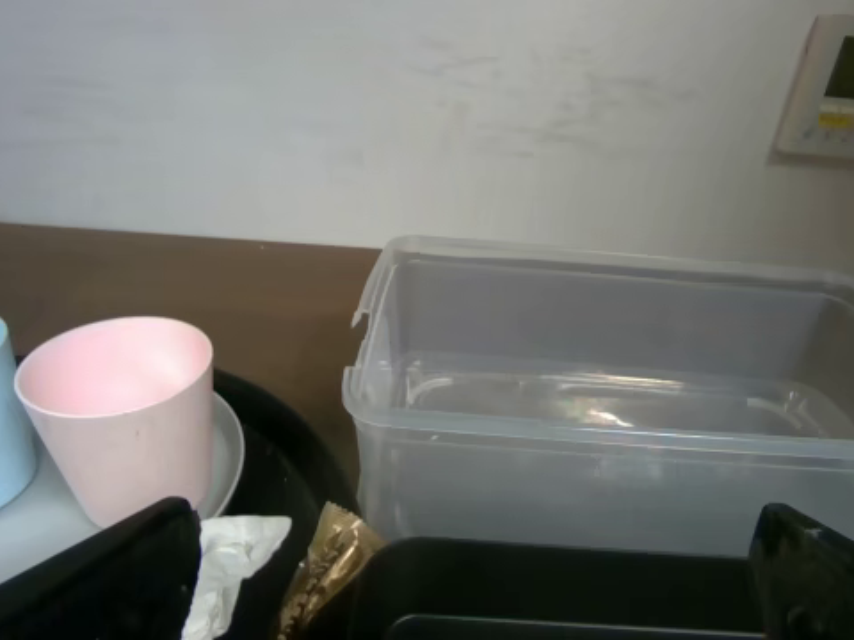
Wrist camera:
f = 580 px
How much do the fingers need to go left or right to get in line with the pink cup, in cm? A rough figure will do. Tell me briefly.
19 centimetres to the left or so.
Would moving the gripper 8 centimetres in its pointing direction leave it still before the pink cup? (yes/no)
yes
